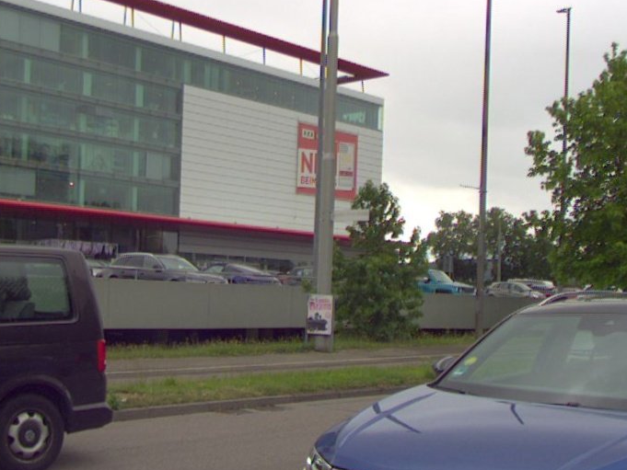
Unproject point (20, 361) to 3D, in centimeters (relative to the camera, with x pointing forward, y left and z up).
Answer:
(738, 246, -103)

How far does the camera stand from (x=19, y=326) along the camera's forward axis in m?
7.45

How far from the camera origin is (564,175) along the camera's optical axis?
3559cm

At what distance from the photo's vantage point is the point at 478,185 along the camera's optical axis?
85.9 ft

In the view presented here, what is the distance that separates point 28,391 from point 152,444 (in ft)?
6.13

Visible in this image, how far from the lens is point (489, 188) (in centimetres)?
2681

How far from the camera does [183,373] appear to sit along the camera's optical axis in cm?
1487

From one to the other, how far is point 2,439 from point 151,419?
11.9ft

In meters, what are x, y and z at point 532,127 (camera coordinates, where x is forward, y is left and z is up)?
(35.98, -7.98, 3.79)

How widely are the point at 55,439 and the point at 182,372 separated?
756 cm

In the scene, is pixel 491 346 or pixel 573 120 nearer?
pixel 491 346

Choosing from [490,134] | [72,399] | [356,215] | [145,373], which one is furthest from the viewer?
[490,134]

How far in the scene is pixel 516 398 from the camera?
4153mm

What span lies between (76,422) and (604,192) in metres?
30.2

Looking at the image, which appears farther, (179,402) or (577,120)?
(577,120)

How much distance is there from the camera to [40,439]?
751cm

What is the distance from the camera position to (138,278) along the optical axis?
940 inches

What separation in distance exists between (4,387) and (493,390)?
14.5ft

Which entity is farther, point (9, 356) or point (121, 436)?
point (121, 436)

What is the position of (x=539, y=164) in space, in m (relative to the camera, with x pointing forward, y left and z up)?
(36.12, -8.30, 2.47)

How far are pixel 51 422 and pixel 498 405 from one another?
188 inches

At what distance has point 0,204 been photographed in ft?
237

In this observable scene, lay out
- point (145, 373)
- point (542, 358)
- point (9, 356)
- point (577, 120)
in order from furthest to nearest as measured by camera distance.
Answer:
point (577, 120) → point (145, 373) → point (9, 356) → point (542, 358)
